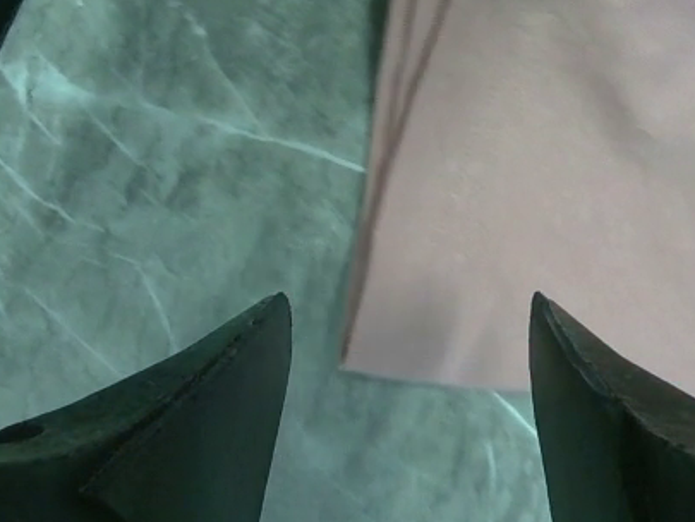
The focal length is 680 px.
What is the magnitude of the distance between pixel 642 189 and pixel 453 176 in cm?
5.7

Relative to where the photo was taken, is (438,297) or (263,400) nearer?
(263,400)

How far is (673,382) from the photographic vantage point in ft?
0.67

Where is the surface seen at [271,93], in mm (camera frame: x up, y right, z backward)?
(45, -20, -181)

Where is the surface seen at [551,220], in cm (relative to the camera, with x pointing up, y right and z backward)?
(1.2, 5.9, -18.9)

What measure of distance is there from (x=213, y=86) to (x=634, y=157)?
12.1 cm

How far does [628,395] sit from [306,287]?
118 millimetres

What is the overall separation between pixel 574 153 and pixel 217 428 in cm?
13.1

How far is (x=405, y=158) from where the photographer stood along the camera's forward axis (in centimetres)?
18.7

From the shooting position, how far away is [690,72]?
7.30 inches

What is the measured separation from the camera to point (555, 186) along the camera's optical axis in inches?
7.40

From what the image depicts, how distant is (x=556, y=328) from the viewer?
4.64 inches

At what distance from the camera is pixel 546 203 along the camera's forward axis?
18.8 centimetres

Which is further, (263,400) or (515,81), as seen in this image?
(515,81)

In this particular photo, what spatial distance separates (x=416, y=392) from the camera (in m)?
0.20

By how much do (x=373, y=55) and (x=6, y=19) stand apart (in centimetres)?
9.1

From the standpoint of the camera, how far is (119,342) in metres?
0.19

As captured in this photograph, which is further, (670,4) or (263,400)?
(670,4)

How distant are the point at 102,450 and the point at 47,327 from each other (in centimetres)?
13.2

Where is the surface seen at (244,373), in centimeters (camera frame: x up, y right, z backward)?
(-1.9, -1.7, -11.6)

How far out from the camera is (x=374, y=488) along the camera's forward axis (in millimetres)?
211
